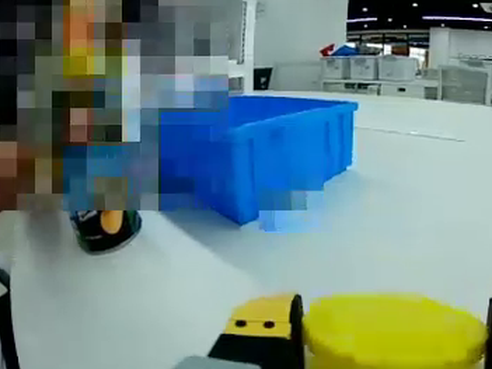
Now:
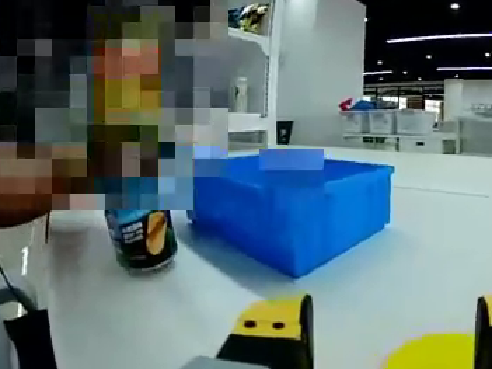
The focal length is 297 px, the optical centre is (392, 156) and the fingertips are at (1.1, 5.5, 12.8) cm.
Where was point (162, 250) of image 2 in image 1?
[121, 228]
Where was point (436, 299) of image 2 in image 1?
[400, 249]
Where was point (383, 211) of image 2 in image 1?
[345, 151]
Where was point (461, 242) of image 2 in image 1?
[430, 187]
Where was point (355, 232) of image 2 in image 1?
[316, 174]
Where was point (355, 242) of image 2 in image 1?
[313, 184]
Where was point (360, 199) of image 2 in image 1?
[321, 139]
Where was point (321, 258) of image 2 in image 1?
[275, 203]
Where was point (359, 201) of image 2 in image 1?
[319, 140]
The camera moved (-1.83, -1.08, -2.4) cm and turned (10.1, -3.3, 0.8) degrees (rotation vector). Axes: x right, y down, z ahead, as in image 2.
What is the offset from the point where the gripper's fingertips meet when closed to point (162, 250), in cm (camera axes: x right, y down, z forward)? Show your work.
Match in image 1: (121, 228)
Lens distortion: too large to triangulate
Estimated depth ~ 18.2 cm
Right of the camera ~ -19.1 cm
Down from the camera ~ 7.8 cm
From the fingertips = (right, down, depth) - fingertips = (-19.1, 7.8, 18.2) - (1.1, 5.5, 12.8) = (-20.2, 2.3, 5.4) cm
Between the fingers? no
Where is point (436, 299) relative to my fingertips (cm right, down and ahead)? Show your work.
Match in image 1: (400, 249)
Lens distortion: too large to triangulate
Estimated depth ~ 19.7 cm
Right of the camera ~ 3.2 cm
Down from the camera ~ 10.5 cm
From the fingertips = (right, down, depth) - fingertips = (3.2, 10.5, 19.7) - (1.1, 5.5, 12.8) = (2.1, 5.0, 6.9) cm
Between the fingers? no
